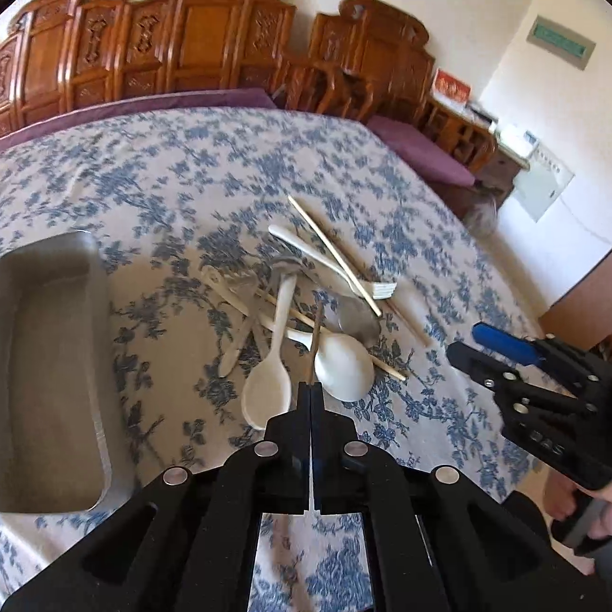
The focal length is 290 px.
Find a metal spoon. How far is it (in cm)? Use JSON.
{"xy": [358, 319], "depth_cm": 27.4}
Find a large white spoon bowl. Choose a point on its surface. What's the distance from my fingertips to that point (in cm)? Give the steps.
Where the fingertips would meet: at (309, 394), depth ~ 13.1 cm
Large white spoon bowl: at (343, 371), depth ~ 22.0 cm
Forward = object depth - fingertip depth = 22.0 - 13.1 = 8.9 cm
Right of the fingertips ~ 2.5 cm
Down from the fingertips ~ 0.5 cm
Straight-line distance = sqrt(forward**2 + right**2 + down**2) = sqrt(8.9**2 + 2.5**2 + 0.5**2) = 9.3 cm
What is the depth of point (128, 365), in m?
0.192
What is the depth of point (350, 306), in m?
0.279
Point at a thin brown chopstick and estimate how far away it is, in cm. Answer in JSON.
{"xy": [315, 343], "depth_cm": 23.0}
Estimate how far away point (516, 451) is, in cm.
24.3
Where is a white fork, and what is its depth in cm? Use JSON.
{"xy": [343, 272], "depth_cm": 29.9}
